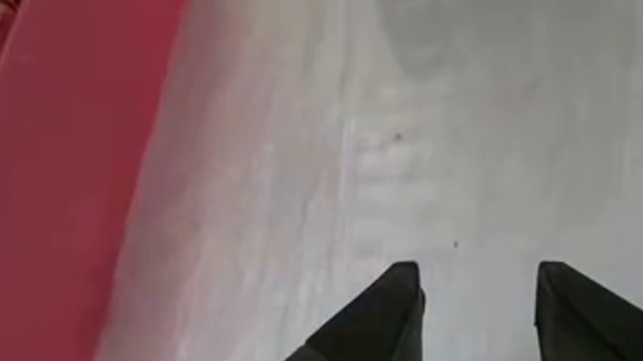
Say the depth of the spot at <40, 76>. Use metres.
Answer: About 0.163 m from the camera.
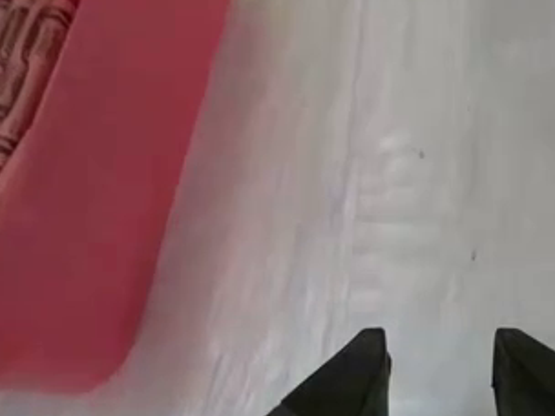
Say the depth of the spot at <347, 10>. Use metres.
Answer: About 0.229 m from the camera.
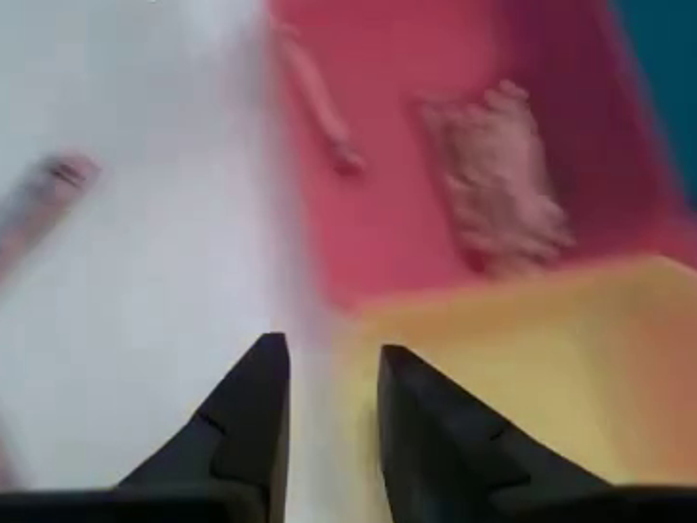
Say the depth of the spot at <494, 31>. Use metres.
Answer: About 0.307 m from the camera.
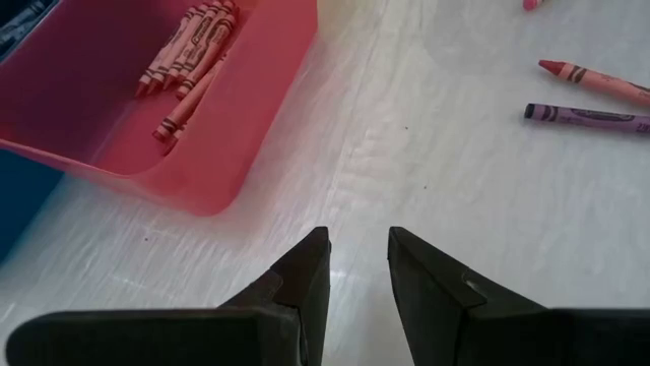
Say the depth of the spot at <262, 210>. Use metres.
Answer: About 0.186 m from the camera.
